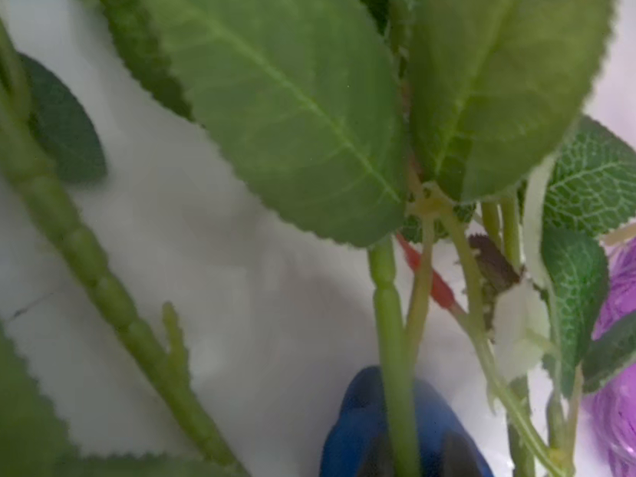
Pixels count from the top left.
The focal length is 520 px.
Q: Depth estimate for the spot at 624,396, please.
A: 13.8cm
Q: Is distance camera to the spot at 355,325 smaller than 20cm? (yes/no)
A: Yes
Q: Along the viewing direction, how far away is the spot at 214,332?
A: 11.5cm
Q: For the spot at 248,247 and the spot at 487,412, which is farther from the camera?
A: The spot at 487,412
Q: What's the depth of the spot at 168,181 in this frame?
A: 11.4cm
